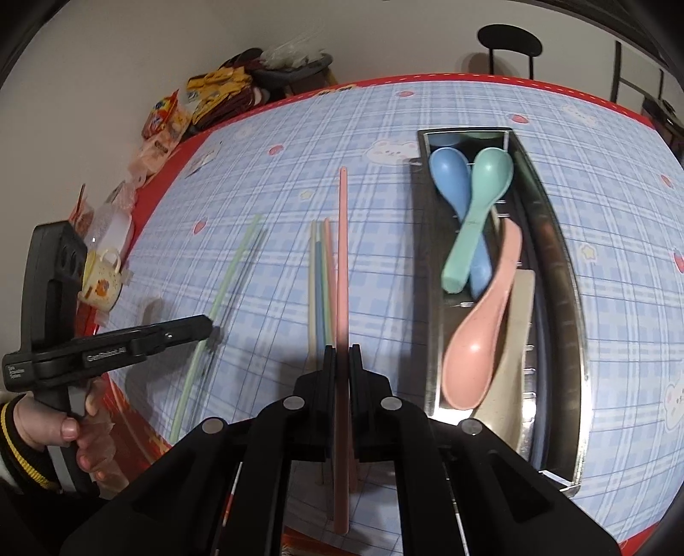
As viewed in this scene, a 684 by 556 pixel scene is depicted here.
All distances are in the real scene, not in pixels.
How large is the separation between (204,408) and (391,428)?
203 millimetres

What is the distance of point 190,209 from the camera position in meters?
0.374

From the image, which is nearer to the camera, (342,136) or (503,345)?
(503,345)

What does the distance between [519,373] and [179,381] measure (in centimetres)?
29.7

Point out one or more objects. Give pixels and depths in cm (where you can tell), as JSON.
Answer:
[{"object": "tablecloth", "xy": [619, 239]}, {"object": "pink chopstick", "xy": [342, 256]}, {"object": "metal tray", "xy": [568, 299]}, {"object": "pink spoon", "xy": [475, 350], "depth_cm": 14.2}, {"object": "teal spoon", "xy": [478, 205], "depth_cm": 17.3}, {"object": "blue spoon", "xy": [449, 180], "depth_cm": 20.4}]

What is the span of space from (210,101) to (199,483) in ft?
3.285

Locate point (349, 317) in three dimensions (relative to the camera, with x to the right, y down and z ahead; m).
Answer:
(0.007, 0.024, 0.197)

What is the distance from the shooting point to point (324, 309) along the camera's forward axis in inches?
8.12

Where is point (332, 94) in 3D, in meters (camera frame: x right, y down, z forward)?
(-0.014, -0.360, 0.406)

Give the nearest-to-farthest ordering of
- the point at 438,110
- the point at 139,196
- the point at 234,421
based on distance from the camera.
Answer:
the point at 234,421 → the point at 438,110 → the point at 139,196

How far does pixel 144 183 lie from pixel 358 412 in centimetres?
87.7

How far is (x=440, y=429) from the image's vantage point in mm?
72

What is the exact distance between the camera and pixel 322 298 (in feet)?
0.694

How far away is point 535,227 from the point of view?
0.522 ft

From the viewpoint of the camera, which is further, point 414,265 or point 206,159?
point 206,159

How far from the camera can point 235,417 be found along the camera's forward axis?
7.41 inches

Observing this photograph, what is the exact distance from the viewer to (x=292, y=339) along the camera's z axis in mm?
205

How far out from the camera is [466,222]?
16.7cm
